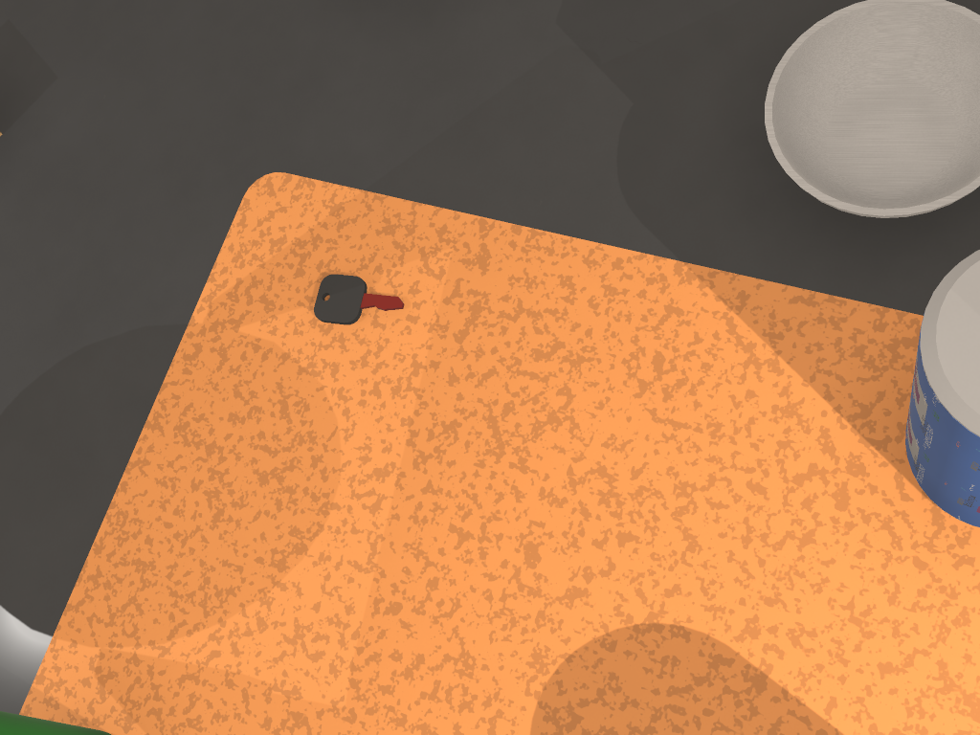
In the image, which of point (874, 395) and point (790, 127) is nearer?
point (874, 395)

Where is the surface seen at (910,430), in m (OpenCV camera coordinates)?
(0.147, 0.022, 0.399)

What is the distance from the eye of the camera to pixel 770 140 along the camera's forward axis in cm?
45.9

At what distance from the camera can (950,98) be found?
46.8cm

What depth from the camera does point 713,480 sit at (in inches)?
17.84

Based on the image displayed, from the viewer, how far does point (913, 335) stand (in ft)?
1.469

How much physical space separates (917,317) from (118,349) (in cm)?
36.8

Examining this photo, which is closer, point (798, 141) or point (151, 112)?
point (798, 141)

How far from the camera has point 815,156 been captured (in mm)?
476

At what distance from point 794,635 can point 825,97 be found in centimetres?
22.4

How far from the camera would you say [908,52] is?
0.474 m

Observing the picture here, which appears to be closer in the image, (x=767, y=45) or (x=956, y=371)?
(x=956, y=371)

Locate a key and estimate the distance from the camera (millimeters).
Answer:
[348,300], 526 millimeters

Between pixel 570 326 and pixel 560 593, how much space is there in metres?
0.114

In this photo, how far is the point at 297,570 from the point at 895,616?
24.5 cm

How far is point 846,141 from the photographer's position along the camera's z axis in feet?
1.566

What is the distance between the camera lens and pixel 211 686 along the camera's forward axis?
0.489 metres

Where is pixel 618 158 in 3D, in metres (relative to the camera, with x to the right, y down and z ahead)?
(0.058, -0.094, 0.511)
